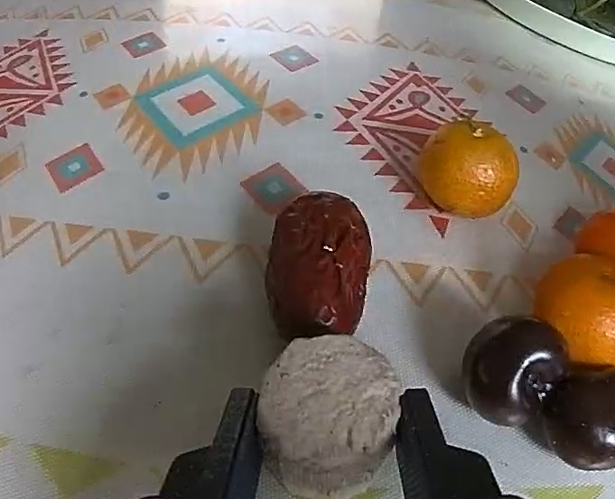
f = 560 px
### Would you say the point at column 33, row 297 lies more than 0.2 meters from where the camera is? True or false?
false

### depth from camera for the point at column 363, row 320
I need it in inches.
6.1 inches

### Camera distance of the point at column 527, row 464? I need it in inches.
5.1 inches

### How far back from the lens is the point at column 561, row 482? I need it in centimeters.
12.7 centimeters

